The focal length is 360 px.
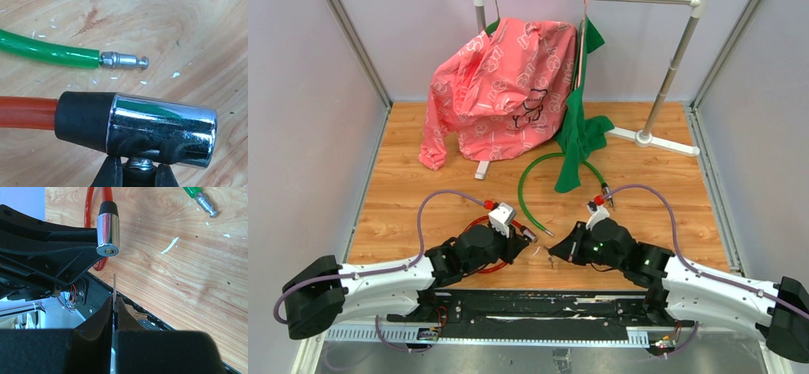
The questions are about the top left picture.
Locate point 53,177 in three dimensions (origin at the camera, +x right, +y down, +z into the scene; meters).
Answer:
(-0.042, 0.050, 0.211)

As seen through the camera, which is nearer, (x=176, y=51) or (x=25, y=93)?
(x=25, y=93)

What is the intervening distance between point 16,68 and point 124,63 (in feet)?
0.227

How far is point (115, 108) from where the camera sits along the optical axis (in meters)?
0.129

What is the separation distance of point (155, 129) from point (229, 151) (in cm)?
14.3

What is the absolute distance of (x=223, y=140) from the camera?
0.252m

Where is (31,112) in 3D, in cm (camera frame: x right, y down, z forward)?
(-3.5, 0.7, 13.8)

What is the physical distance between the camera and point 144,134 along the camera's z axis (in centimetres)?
12.7

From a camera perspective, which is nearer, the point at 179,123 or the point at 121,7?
the point at 179,123

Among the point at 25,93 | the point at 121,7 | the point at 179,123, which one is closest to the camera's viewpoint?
the point at 179,123

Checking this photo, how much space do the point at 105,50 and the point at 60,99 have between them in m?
0.119

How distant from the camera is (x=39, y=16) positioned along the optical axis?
0.801 ft

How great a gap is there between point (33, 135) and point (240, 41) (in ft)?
0.580

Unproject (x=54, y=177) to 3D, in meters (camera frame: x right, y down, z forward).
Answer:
(-0.042, 0.050, 0.212)

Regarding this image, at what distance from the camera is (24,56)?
0.758ft

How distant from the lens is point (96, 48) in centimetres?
24.8

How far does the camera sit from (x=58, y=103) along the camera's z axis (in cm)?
13.5

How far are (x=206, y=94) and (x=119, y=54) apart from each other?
7.1 cm

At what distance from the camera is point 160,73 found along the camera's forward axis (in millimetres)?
256

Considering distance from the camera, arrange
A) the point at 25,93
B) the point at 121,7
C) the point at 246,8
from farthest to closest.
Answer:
the point at 246,8 > the point at 121,7 > the point at 25,93

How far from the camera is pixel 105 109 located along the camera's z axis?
129mm
